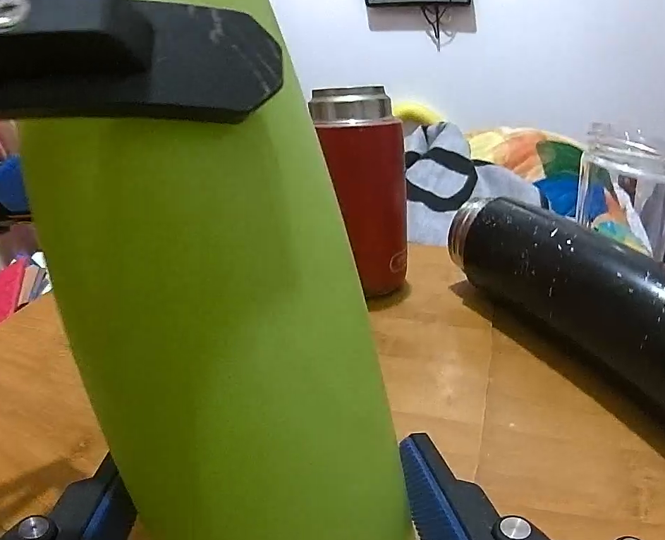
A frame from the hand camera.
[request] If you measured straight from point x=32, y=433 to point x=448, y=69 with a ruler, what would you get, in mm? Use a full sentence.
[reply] The distance separating point x=32, y=433 and point x=448, y=69 is roughly 1765 mm.
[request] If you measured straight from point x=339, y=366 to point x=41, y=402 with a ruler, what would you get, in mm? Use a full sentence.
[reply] The distance separating point x=339, y=366 and point x=41, y=402 is roughly 201 mm.
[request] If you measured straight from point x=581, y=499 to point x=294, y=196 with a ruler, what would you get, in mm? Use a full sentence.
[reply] The distance separating point x=581, y=499 and point x=294, y=196 is roughly 150 mm.
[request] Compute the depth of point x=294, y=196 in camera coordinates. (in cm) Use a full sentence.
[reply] The estimated depth of point x=294, y=196 from the camera is 7.4 cm.
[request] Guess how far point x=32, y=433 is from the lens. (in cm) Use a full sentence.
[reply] The range from the camera to point x=32, y=433 is 16.8 cm.
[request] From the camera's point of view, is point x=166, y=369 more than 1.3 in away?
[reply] yes
